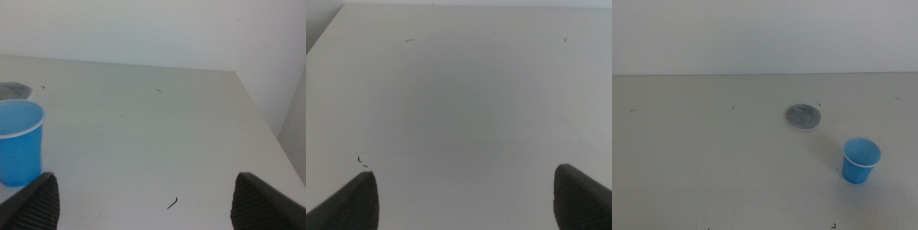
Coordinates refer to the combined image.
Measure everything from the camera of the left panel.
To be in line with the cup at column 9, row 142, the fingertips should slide 0.122m left.
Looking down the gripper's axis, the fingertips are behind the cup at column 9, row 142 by 0.145m.
